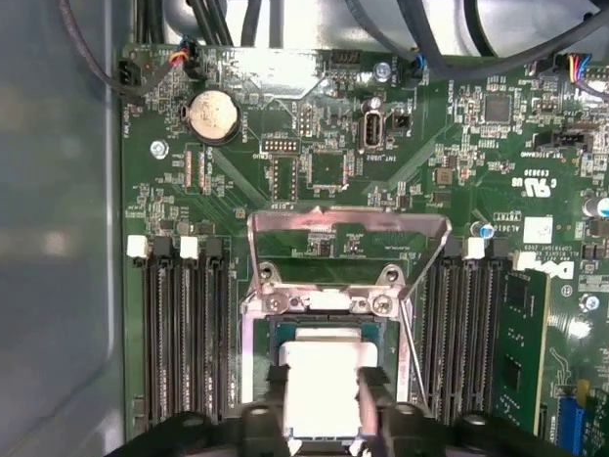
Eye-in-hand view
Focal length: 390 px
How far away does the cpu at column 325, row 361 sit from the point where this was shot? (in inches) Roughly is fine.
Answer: 6 inches.
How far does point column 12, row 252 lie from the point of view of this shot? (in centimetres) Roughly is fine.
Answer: 11 centimetres.
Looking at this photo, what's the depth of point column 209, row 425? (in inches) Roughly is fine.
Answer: 4 inches.
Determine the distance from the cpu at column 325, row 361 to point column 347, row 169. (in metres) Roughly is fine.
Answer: 0.08 metres.
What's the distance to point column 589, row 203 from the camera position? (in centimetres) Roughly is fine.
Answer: 17 centimetres.
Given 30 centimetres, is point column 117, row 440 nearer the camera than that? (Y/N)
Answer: Y.
